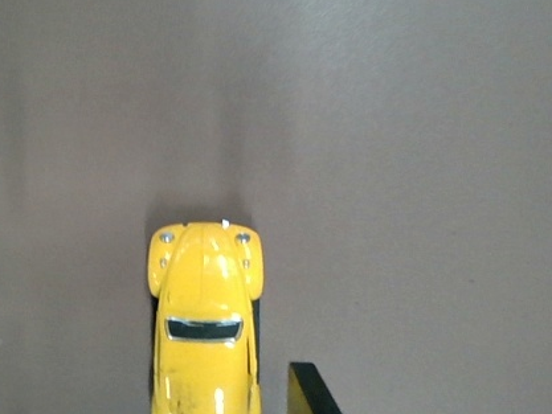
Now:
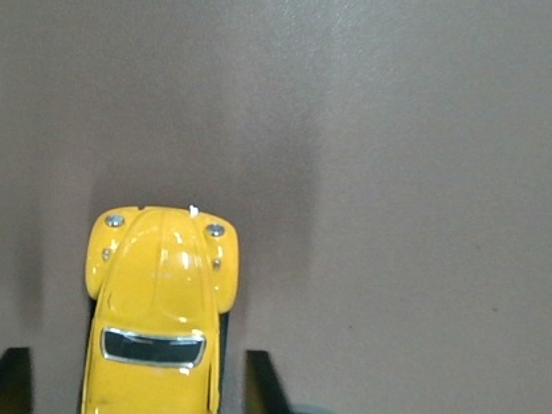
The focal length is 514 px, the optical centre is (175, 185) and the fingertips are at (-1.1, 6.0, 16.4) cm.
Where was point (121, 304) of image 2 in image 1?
[177, 299]
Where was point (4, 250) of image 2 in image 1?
[81, 263]
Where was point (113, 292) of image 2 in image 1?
[171, 291]
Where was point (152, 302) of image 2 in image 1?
[201, 296]
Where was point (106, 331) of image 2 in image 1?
[168, 319]
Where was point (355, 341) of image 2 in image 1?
[361, 314]
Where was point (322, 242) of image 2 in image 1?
[328, 239]
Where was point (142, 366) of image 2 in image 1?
[197, 343]
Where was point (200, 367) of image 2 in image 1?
[240, 340]
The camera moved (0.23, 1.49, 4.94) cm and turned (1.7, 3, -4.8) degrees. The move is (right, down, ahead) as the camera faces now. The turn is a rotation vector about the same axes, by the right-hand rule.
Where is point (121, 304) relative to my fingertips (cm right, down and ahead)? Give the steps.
Match in image 1: (177, 299)
Lens distortion: small
With the camera's turn undone = (177, 299) rotated by (-1.7, -3, 4.8) degrees = (140, 314)
Shift in x = 140 − 121 = 19 px
Pixels from centre = 140 − 175 = -35 px
Depth = (focal length × move right − pixels from centre × move ahead) / shift = (514 × 0.23 − (-35) × 4.94) / 19 = (118.22 − (-172.9)) / 19 = 291.12 / 19 = 15.3 cm
Right of the camera = (x − centre x) × depth / focal length = (121 − 175) × 15.3 / 514 = -1.6 cm
Down from the camera = (y − centre y) × depth / focal length = (304 − 185) × 15.3 / 514 = 3.5 cm
Offset = (right, down, depth) − fingertips = (-1.6, 3.5, 15.3) − (-1.1, 6.0, 16.4) = (-0.5, -2.5, -1.1) cm
Between the fingers? no
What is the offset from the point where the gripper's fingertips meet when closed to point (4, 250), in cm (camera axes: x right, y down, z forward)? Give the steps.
Match in image 1: (81, 263)
Lens distortion: small
With the camera's turn undone = (81, 263) rotated by (-1.7, -3, 4.8) degrees = (45, 270)
Shift in x = 45 − 4 = 41 px
Pixels from centre = 45 − 175 = -130 px
Depth = (focal length × move right − pixels from centre × move ahead) / shift = (514 × 0.23 − (-130) × 4.94) / 41 = (118.22 − (-642.2)) / 41 = 760.42 / 41 = 18.5 cm
Right of the camera = (x − centre x) × depth / focal length = (4 − 175) × 18.5 / 514 = -6.2 cm
Down from the camera = (y − centre y) × depth / focal length = (250 − 185) × 18.5 / 514 = 2.3 cm
Offset = (right, down, depth) − fingertips = (-6.2, 2.3, 18.5) − (-1.1, 6.0, 16.4) = (-5.1, -3.7, 2.1) cm
Between the fingers? no
